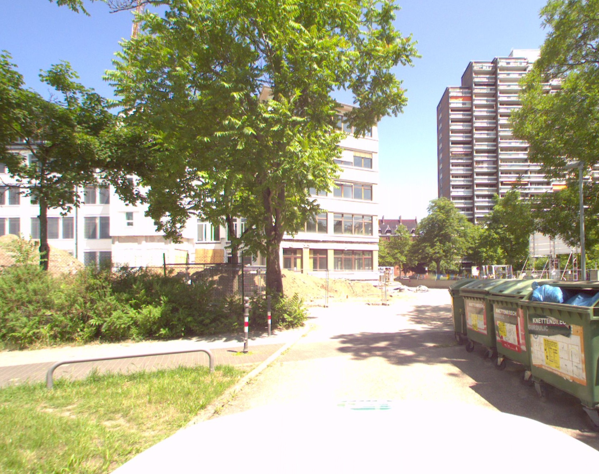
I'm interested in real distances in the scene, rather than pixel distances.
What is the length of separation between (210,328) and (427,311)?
31.1ft

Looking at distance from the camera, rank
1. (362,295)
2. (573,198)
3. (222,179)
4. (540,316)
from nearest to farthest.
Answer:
(540,316) < (222,179) < (573,198) < (362,295)

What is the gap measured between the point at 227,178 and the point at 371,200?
35.0 metres

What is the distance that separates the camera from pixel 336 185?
870cm

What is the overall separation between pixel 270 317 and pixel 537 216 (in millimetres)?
10906

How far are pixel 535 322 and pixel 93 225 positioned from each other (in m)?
51.5

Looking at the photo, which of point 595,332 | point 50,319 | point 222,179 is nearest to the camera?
point 595,332

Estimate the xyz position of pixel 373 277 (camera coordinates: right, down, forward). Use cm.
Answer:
(906, 481, 4026)

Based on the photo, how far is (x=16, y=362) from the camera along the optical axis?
6.41 metres

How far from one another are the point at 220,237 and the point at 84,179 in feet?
111

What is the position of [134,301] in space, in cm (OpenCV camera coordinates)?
(-398, 164, 931)

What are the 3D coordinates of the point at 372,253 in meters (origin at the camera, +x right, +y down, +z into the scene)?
(9.05, 1.99, 40.75)

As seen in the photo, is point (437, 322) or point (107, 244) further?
point (107, 244)

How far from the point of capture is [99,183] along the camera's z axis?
10.3 m

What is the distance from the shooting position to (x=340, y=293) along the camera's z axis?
25.1 metres

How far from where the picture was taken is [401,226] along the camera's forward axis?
58846 millimetres

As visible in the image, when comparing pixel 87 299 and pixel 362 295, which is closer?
pixel 87 299

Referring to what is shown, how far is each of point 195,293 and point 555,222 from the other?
1426 cm

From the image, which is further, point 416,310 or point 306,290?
point 306,290

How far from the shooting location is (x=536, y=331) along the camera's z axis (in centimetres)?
356

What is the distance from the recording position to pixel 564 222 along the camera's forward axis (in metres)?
12.7

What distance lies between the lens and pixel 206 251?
145ft

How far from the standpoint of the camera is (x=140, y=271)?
10.1 metres
